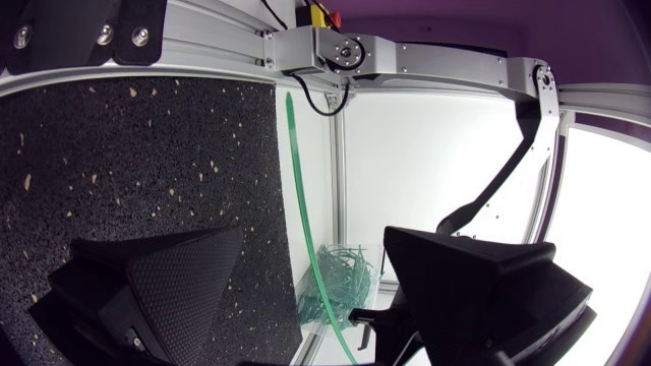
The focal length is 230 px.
* **the spot at pixel [132, 199] vs the spot at pixel [271, 55] farther:** The spot at pixel [271, 55]
* **depth reading for the spot at pixel [369, 295]:** 40.7 cm
* **camera distance the spot at pixel [373, 19] minus the spot at pixel [300, 253]:** 167.1 cm
* **the spot at pixel [332, 264] vs the spot at pixel [159, 159] closest:** The spot at pixel [159, 159]
